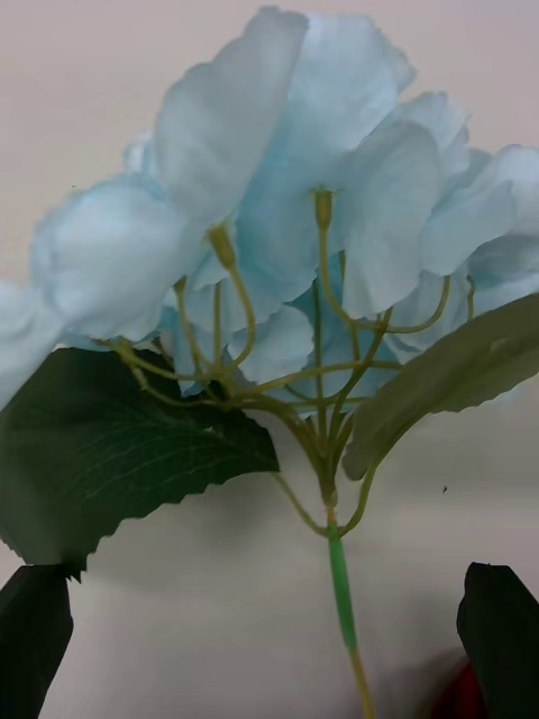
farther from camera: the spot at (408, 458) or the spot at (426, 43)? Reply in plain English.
The spot at (426, 43), by depth.
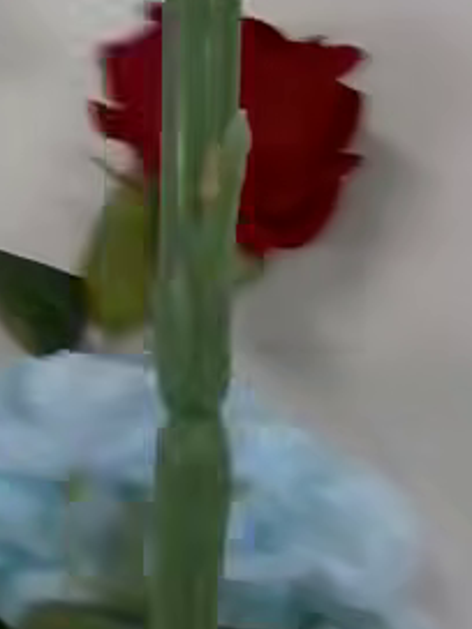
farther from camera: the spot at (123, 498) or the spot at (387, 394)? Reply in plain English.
The spot at (387, 394), by depth.
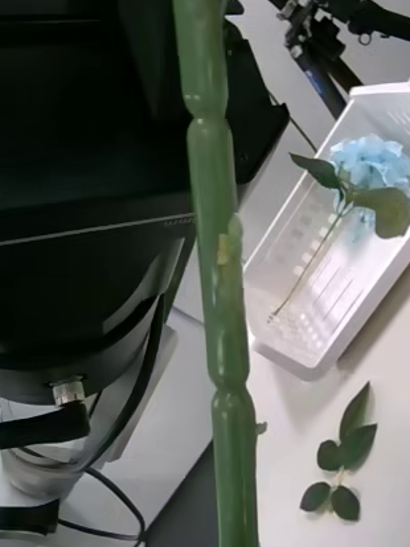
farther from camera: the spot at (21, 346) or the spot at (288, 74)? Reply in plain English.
The spot at (288, 74), by depth.
